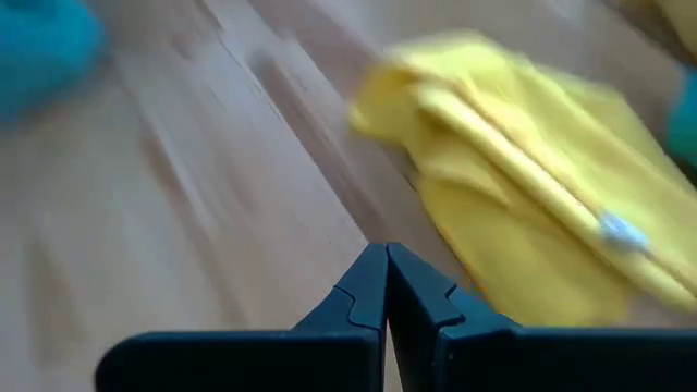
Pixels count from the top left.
**Could you estimate how far pixel (486, 17) is from the camera in mm? No need to be exact. Answer in JSON.**
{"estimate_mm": 275}

**how about pixel (83, 323), is it farther than 100 mm from the camera
Answer in JSON.**
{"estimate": true}

**Pixel (405, 87) to pixel (270, 284), how far in mm? No need to be exact. Answer in JSON.**
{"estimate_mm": 154}

**Estimate how far from the lens pixel (171, 262) is. (Unit: mm) No need to be exact. Answer in JSON.**
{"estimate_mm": 231}

**From where this photo was taken, how far away is pixel (450, 216) in mm? No need to be exact. Answer in JSON.**
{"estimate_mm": 203}

**What is the Euclidean distance between pixel (83, 323) and pixel (450, 216) in mm? No need to be exact. Answer in JSON.**
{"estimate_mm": 239}

**What's the depth to pixel (634, 137) in mm? No need to be exact. Answer in JSON.**
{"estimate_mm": 212}

